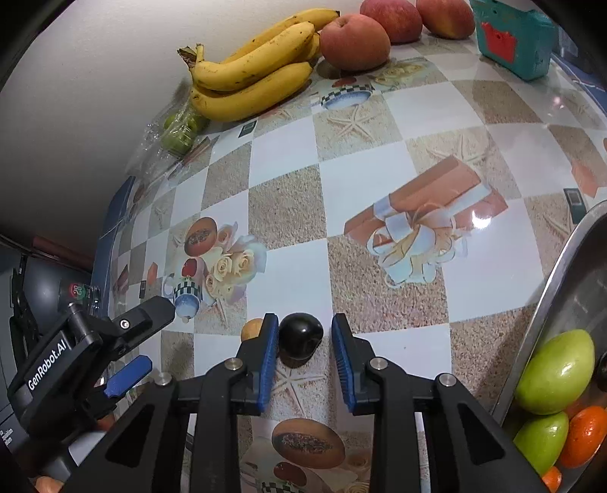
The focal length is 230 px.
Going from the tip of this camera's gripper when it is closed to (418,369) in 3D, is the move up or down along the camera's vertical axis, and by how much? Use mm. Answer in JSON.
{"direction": "down", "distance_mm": 22}

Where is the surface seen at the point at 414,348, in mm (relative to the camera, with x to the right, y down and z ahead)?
(60, 47, 108)

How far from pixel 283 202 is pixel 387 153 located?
0.085 m

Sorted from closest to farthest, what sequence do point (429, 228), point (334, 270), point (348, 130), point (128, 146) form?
point (429, 228) → point (334, 270) → point (348, 130) → point (128, 146)

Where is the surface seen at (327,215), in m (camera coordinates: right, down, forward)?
(0.017, -0.030, 0.152)

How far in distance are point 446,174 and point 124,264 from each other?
446 mm

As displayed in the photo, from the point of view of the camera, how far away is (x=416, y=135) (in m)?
0.133

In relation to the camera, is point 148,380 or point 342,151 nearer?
point 342,151

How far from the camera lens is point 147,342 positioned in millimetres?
229

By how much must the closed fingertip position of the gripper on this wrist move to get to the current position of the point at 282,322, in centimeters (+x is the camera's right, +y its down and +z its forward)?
(-1.2, -0.1, 0.0)

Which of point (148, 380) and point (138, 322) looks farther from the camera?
point (148, 380)

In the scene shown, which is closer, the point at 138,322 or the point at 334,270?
the point at 138,322

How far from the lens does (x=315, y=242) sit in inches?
5.98

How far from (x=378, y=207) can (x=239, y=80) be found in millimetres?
208

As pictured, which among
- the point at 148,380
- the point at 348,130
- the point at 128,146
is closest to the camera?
the point at 348,130

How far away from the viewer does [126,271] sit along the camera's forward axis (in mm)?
306

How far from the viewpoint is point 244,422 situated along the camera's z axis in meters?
0.142

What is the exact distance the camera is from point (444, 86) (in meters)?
0.127

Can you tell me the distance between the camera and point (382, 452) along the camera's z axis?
0.039 m

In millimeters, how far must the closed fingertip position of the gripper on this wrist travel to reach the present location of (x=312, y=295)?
22

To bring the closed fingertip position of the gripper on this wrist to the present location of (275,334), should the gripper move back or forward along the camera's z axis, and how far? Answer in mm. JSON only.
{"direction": "back", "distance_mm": 21}

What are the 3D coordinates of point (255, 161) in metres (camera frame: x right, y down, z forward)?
(-0.044, -0.093, 0.201)

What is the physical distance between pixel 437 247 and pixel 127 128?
590mm

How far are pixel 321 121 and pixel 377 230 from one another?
0.116 metres

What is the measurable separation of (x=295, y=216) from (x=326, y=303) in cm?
6.6

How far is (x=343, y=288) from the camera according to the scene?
13.6cm

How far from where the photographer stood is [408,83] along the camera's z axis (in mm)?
144
